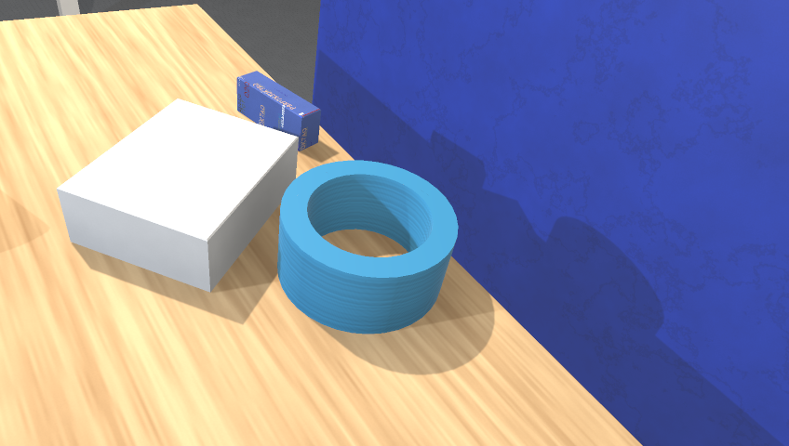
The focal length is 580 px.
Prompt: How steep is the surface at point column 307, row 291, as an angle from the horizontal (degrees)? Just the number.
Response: 90

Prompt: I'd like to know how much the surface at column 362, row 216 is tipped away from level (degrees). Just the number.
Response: 90

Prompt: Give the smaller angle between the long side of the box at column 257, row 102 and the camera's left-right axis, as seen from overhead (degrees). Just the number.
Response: 39

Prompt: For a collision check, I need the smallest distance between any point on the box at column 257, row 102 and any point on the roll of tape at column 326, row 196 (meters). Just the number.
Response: 0.080

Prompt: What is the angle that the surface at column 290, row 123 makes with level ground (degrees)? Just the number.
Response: 90

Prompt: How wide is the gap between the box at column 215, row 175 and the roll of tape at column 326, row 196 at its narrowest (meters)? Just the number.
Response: 0.020

